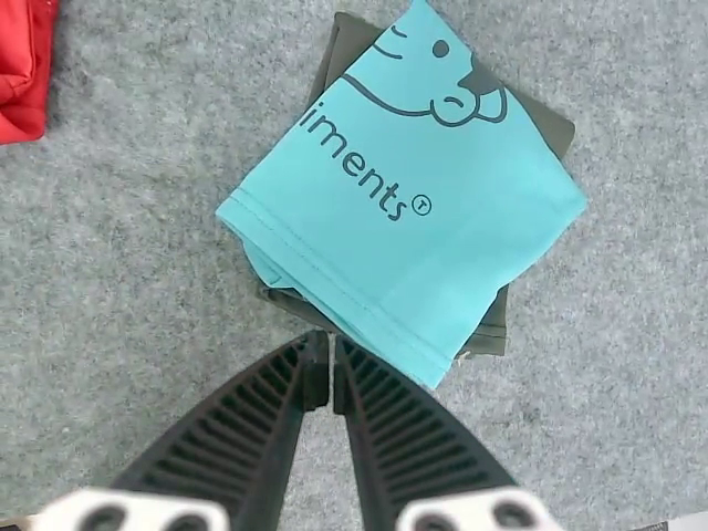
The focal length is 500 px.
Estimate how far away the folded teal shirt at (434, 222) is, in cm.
26.4
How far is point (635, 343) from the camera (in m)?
0.362
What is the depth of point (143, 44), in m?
0.264
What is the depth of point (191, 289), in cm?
27.8
